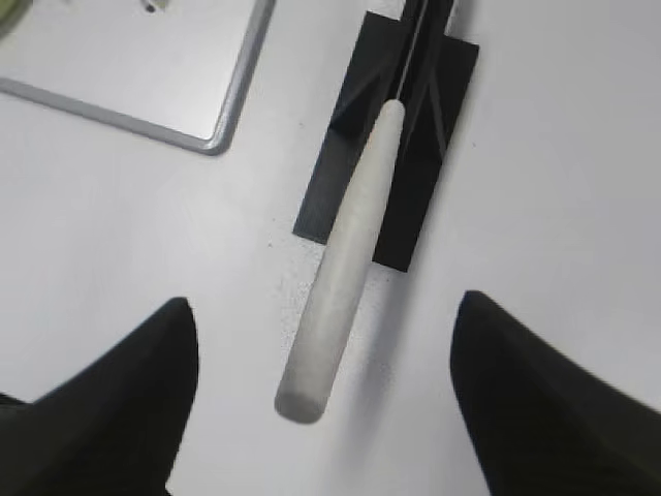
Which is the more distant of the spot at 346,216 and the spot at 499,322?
the spot at 346,216

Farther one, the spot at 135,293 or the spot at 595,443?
the spot at 135,293

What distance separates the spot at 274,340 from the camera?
32.5 cm

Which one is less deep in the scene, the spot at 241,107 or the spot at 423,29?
the spot at 423,29

